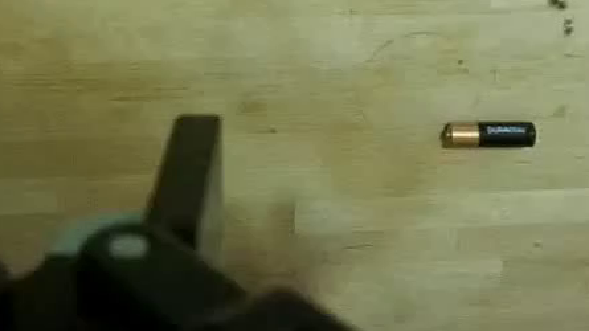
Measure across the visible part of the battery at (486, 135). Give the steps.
Actual span ≈ 5.4 cm
Edges: (441, 135), (536, 135)
Apparent span = 536 - 441 = 95 px
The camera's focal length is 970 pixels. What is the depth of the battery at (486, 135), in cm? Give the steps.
Depth = focal length × actual span / apparent span = 970 × 5.4 / 95 = 55.1 cm
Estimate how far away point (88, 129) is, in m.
0.531
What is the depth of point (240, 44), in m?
0.515
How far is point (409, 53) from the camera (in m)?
0.524
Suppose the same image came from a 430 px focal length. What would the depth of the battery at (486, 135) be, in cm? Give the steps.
Depth = focal length × actual span / apparent span = 430 × 5.4 / 95 = 24.4 cm
